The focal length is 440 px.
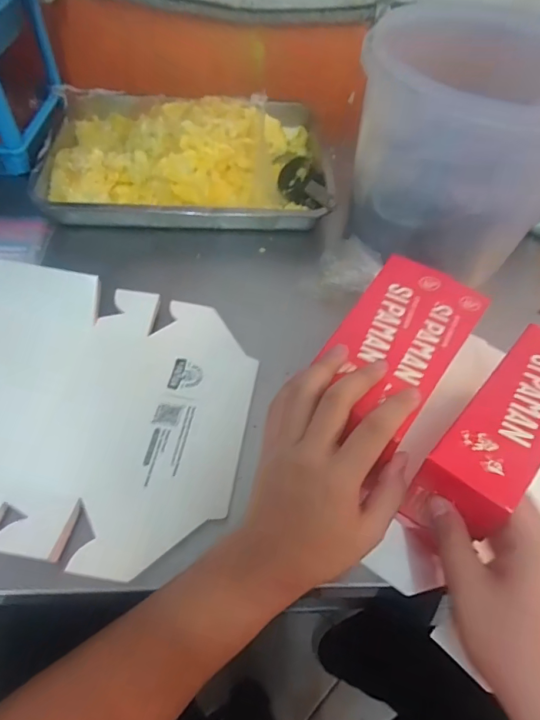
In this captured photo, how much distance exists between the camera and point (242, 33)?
2.207 feet

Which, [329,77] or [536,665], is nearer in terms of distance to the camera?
[536,665]

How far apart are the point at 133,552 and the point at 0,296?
30.9 centimetres

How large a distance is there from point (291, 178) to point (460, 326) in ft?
1.263

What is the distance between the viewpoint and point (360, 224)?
54.1cm

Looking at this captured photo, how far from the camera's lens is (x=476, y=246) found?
0.510m

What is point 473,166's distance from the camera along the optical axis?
45.2 centimetres

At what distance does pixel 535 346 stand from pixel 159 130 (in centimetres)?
53.4

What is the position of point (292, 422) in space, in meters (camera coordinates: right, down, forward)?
(0.016, 0.045, 0.320)

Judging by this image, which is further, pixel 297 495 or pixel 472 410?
pixel 472 410

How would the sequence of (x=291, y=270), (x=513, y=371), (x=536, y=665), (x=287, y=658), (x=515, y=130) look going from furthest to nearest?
(x=287, y=658), (x=291, y=270), (x=515, y=130), (x=513, y=371), (x=536, y=665)

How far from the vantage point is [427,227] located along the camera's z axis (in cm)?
49.6

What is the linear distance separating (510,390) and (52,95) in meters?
0.724

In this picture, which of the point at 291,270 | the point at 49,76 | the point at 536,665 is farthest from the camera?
the point at 49,76

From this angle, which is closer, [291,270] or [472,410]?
[472,410]

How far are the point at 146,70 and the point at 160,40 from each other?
47 mm

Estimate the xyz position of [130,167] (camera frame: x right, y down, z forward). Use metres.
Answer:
(-0.186, -0.257, 0.592)

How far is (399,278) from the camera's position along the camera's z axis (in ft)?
1.316

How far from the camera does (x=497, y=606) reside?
26.4 centimetres

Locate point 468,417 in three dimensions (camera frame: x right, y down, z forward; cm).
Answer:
(14.4, 4.2, 32.2)

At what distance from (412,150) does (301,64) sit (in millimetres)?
338

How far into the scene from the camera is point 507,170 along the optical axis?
1.468ft

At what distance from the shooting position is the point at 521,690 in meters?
0.246
